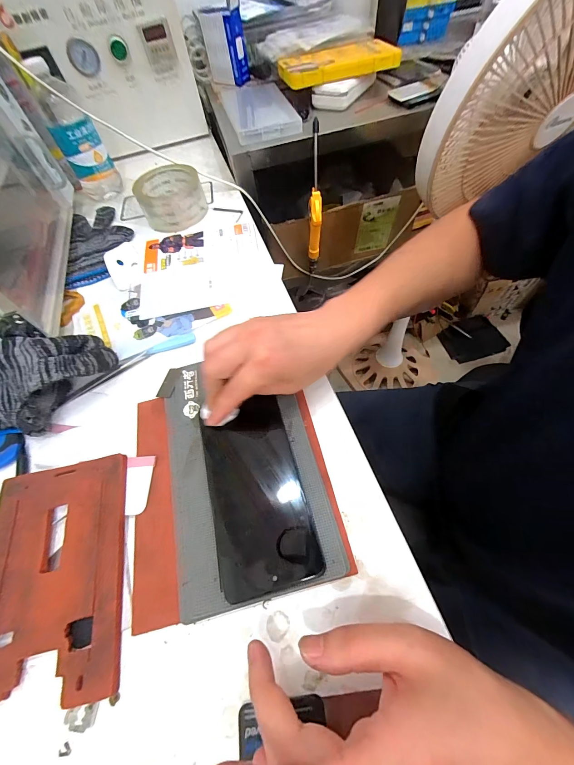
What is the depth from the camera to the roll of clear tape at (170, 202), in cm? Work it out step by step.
Opposite edges: (157, 167), (188, 228)
Actual span parallel to the image plane ≈ 10.8 cm
Span in the image = √((188 − 157)² + (228 − 167)²) = 68 px
Focal length ≈ 300 px
Depth = focal length × actual span ÷ span in the image = 300 × 10.8 ÷ 68 = 47.6 cm
